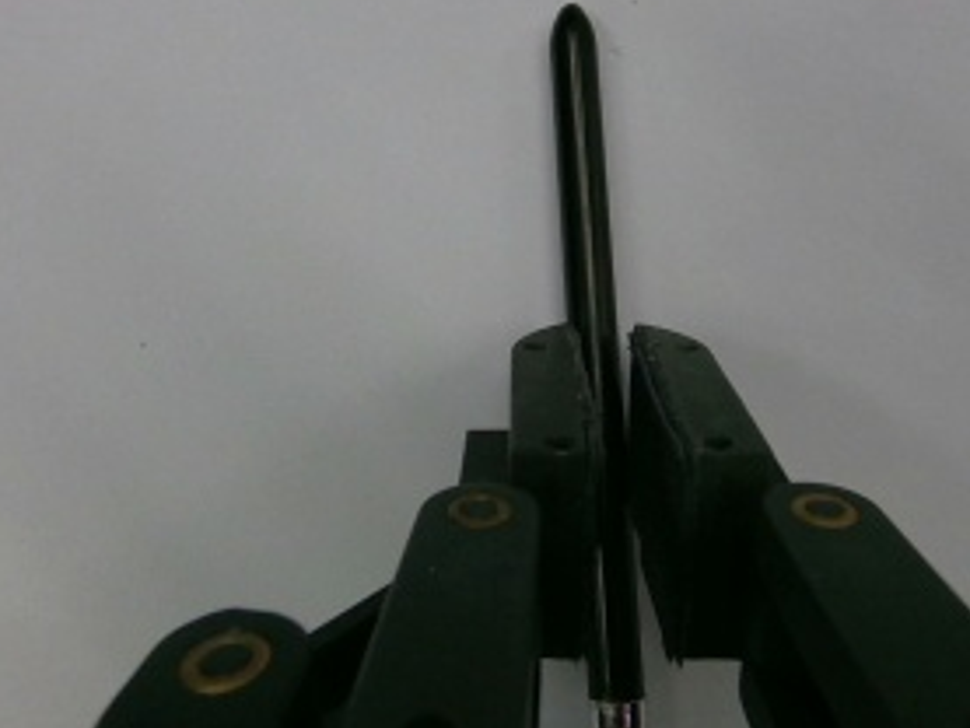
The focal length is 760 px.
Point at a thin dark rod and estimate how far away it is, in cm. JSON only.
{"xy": [614, 659], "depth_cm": 9.1}
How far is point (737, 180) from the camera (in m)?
0.119
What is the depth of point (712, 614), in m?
0.075
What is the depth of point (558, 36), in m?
0.120
